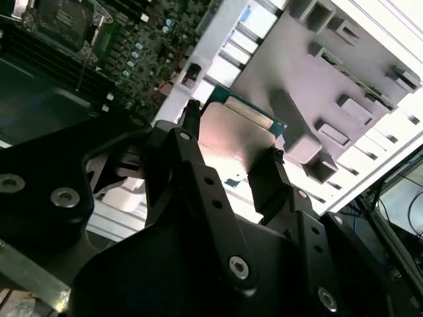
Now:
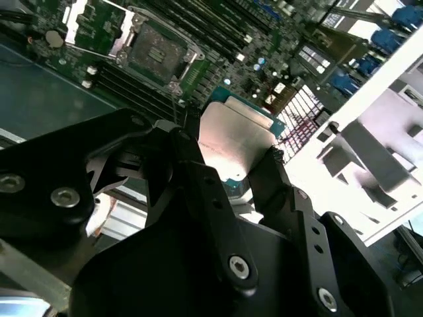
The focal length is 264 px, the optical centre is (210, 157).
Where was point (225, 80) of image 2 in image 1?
[136, 45]
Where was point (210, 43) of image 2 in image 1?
[117, 5]
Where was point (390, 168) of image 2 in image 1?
[295, 129]
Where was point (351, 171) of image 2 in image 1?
hidden
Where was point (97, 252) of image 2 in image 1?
on the gripper
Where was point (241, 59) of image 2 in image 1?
[145, 19]
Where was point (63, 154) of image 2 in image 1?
on the gripper
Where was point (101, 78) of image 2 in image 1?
[12, 43]
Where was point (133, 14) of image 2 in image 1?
out of view
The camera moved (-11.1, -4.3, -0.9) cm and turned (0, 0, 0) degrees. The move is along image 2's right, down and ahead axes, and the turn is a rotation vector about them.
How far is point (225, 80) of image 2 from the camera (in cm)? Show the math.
Match in image 1: (136, 45)
Lens distortion: small
Without the rotation = (136, 45) rotated by (0, 0, 0) degrees = (136, 45)
Parallax in x = 136 − 225 = -89 px
Pixels from centre = 136 − 210 = -74 px
Depth = (focal length × move right − pixels from centre × move ahead) / parallax = (264 × (-11.1) − (-74) × (-0.9)) / (-89) = (-2930.4 − 66.6) / (-89) = -2997 / (-89) = 33.7 cm
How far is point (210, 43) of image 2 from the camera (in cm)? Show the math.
Match in image 1: (117, 5)
Lens distortion: small
Without the rotation = (117, 5) rotated by (0, 0, 0) degrees = (117, 5)
Parallax in x = 117 − 210 = -93 px
Pixels from centre = 117 − 210 = -93 px
Depth = (focal length × move right − pixels from centre × move ahead) / parallax = (264 × (-11.1) − (-93) × (-0.9)) / (-93) = (-2930.4 − 83.7) / (-93) = -3014.1 / (-93) = 32.4 cm
